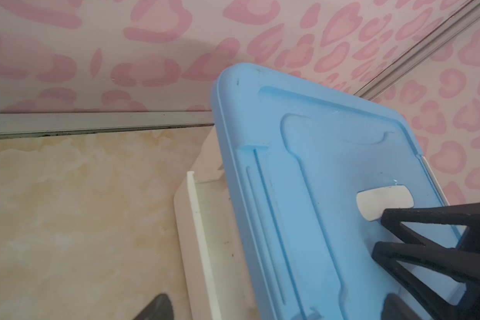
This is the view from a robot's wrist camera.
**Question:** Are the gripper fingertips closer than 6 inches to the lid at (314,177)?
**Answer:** yes

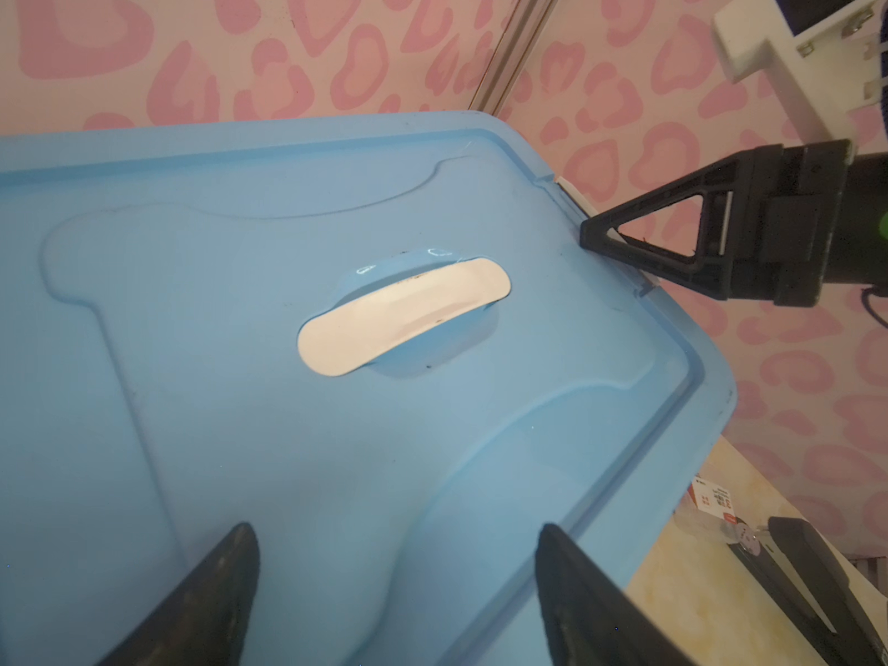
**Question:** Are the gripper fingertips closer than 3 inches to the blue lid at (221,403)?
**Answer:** yes

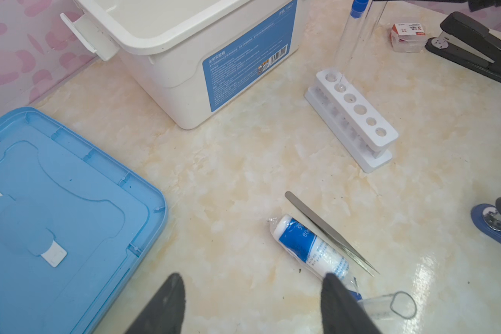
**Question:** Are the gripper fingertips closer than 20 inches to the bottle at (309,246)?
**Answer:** yes

